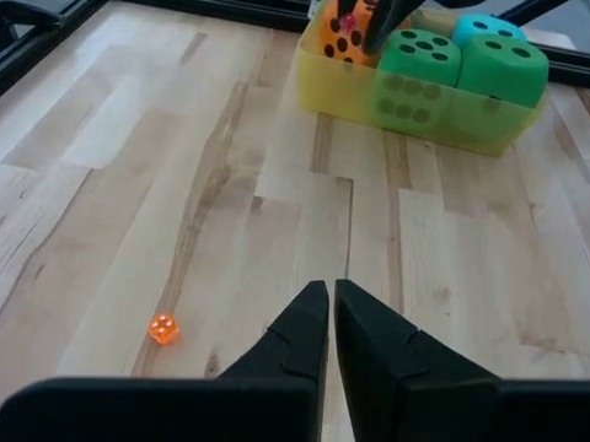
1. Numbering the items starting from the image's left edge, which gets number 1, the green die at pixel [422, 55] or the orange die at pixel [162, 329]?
The orange die
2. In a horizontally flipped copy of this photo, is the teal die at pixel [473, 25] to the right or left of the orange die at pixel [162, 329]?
Left
